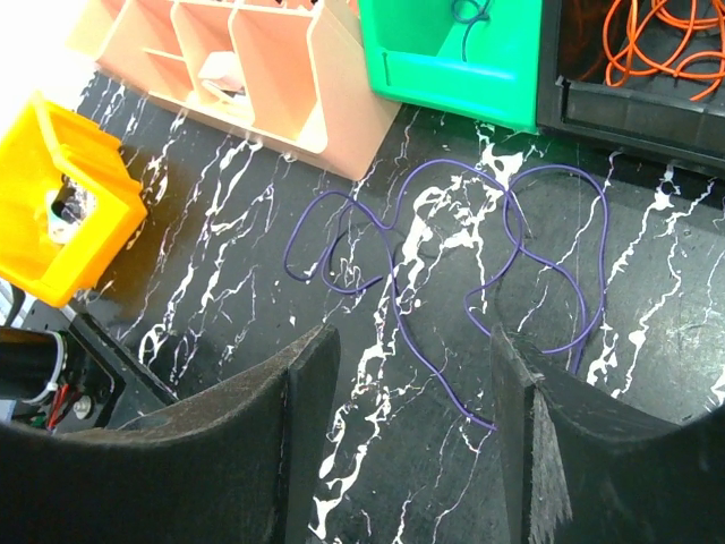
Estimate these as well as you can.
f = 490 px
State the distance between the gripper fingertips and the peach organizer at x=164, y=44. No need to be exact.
approx 17 inches
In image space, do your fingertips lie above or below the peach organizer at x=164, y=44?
below
